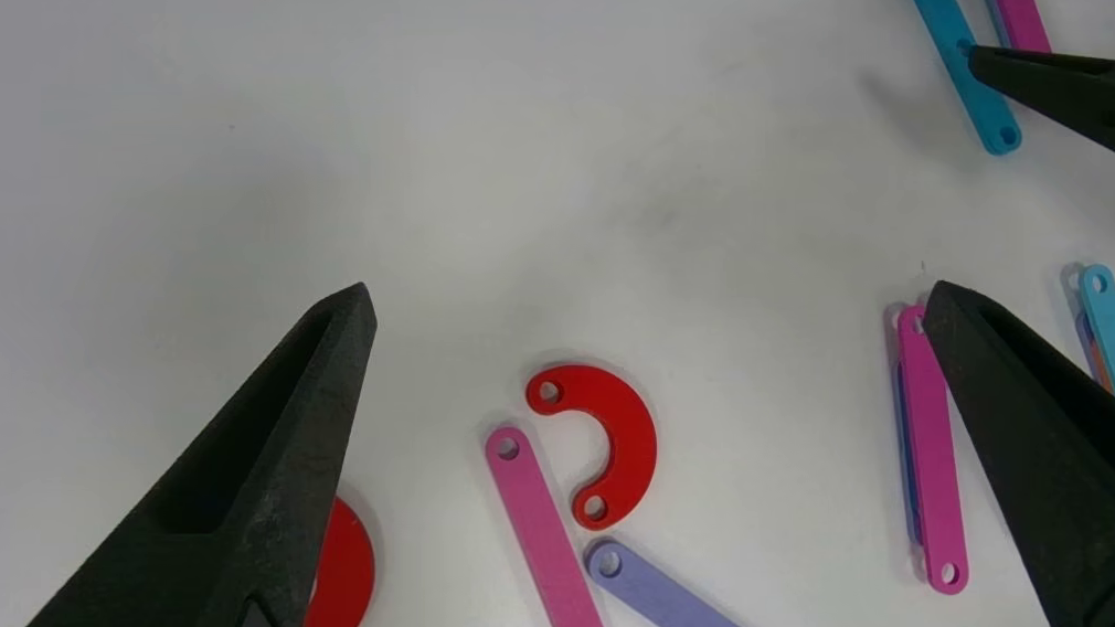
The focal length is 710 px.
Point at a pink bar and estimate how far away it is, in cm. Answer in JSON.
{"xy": [922, 380], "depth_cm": 32.6}
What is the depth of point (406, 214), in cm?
29.5
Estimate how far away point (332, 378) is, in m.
0.103
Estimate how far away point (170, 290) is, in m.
0.272
